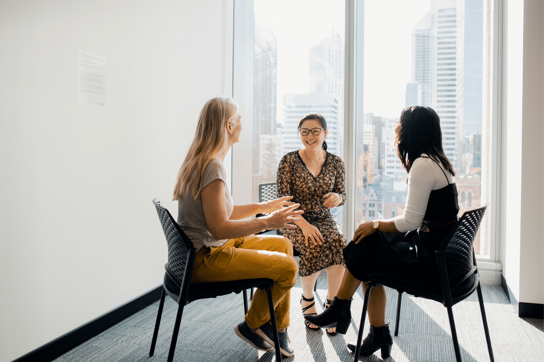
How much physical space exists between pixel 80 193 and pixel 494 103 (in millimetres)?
3391

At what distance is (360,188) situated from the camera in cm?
365

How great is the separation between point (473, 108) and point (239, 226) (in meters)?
2.78

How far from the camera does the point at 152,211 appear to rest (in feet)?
9.14

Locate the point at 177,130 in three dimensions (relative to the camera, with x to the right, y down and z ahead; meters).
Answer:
(-0.79, -0.43, 3.10)

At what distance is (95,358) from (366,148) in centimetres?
280

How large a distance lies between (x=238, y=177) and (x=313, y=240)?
172 centimetres

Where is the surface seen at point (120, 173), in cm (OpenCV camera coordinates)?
(-99, -5, 242)

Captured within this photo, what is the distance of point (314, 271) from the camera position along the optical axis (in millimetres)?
2396

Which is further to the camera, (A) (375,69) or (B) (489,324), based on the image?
(A) (375,69)

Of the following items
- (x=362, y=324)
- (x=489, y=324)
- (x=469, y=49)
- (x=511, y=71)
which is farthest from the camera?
(x=469, y=49)

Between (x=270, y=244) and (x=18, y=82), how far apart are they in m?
1.48

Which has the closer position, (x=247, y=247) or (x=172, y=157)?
(x=247, y=247)

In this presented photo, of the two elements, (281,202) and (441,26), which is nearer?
(281,202)

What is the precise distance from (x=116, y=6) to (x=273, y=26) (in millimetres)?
1913

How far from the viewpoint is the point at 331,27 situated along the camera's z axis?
3713 mm

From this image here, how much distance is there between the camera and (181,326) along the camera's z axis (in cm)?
241

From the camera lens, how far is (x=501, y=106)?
10.8 ft

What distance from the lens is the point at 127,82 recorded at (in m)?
2.47

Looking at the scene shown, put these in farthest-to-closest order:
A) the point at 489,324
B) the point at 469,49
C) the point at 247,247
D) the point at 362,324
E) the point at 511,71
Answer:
the point at 469,49
the point at 511,71
the point at 489,324
the point at 247,247
the point at 362,324

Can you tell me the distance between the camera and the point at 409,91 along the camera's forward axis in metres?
3.51

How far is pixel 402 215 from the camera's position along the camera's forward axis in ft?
5.93

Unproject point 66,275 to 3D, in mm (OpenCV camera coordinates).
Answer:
(-1134, 521, 2039)
